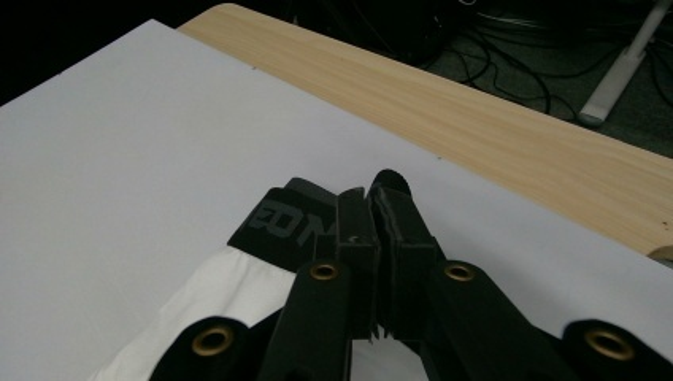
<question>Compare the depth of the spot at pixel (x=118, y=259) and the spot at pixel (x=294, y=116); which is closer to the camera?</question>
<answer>spot at pixel (x=118, y=259)</answer>
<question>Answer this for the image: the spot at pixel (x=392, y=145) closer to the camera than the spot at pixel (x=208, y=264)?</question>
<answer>no</answer>
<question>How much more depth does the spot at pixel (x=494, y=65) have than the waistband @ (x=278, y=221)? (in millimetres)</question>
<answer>1076</answer>
